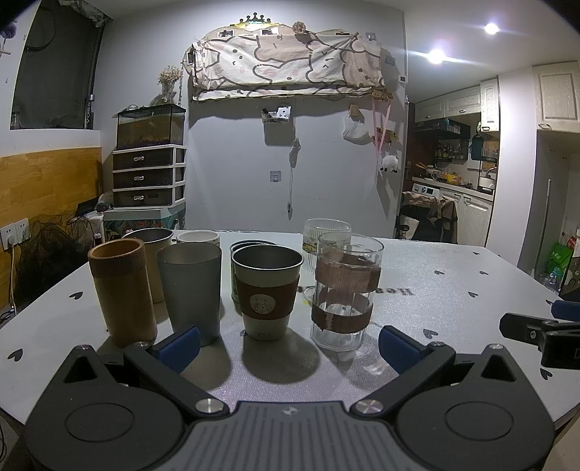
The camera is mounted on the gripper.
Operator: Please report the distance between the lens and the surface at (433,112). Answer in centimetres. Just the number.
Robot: 256.7
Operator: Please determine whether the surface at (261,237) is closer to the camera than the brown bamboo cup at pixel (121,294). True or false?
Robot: false
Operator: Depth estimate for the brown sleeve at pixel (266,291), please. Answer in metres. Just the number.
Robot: 0.295
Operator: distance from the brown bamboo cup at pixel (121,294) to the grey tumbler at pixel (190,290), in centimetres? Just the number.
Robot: 8.5
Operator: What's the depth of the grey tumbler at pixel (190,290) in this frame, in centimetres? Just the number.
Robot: 27.4
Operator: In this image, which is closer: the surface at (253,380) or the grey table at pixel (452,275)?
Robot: surface at (253,380)
